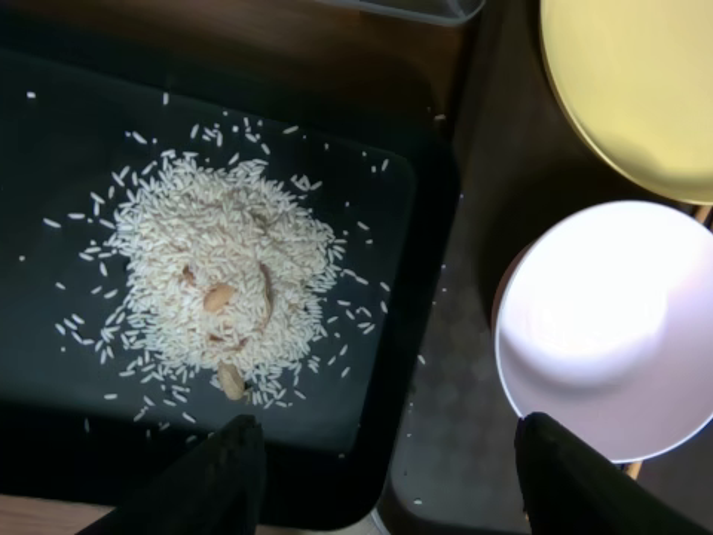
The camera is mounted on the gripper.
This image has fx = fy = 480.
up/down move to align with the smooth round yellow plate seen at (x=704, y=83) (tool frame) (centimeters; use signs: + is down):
-4.9
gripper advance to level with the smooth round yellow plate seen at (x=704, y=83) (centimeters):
20.0
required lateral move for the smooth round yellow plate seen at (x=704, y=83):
right
